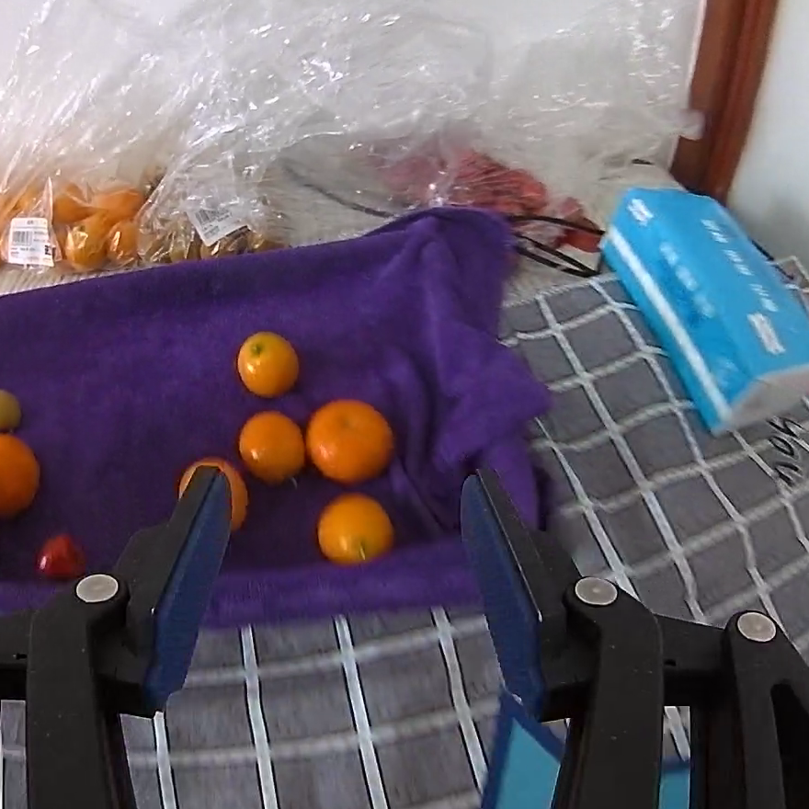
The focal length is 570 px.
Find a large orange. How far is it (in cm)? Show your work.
Location: (347, 439)
Opposite edges: (306, 442), (393, 442)
Size in the image = 393 − 306 = 87 px
Physical size ≈ 4.0 cm
Distance from the camera = focal length × physical size / size in the image = 570 × 4.0 / 87 = 26.2 cm
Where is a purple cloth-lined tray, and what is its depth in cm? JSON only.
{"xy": [118, 369], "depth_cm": 33.0}
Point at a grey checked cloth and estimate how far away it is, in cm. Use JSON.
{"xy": [313, 750], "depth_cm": 18.5}
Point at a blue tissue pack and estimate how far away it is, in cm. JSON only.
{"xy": [736, 331], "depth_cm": 24.8}
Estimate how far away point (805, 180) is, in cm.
38.7
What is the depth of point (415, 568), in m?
0.212
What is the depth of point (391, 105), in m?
0.311
